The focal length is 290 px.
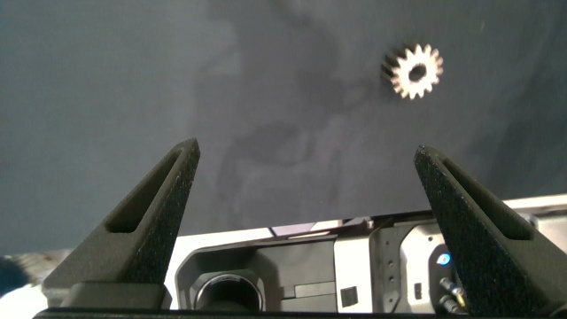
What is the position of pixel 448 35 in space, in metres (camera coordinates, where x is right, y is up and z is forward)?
(0.140, 0.104, 0.241)

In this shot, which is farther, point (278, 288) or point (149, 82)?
point (278, 288)

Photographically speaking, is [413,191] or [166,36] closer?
[166,36]

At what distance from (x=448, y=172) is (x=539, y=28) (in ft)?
0.805

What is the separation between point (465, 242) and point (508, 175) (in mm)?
313

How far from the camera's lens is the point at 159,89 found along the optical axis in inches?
9.50

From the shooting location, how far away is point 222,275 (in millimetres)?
388

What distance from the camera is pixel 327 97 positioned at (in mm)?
260

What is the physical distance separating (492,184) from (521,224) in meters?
0.306

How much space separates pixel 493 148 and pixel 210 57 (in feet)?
0.994

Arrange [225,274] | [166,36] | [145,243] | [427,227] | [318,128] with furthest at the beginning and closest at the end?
[427,227], [225,274], [318,128], [166,36], [145,243]

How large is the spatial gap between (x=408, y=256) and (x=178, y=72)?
16.25 inches

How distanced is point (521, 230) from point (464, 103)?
23.5 cm

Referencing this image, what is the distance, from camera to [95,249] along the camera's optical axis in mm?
70

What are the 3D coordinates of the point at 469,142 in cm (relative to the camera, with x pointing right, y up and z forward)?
(19.5, 1.8, 30.0)

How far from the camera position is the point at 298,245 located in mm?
411

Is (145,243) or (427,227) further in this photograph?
(427,227)

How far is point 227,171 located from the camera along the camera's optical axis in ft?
0.953

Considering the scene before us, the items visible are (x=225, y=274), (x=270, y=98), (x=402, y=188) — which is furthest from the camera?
(x=225, y=274)

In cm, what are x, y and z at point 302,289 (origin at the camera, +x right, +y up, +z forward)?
(2.8, -18.9, 41.5)

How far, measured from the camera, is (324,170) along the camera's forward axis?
0.301m

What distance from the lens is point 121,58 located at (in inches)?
8.88

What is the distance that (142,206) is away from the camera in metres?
0.087
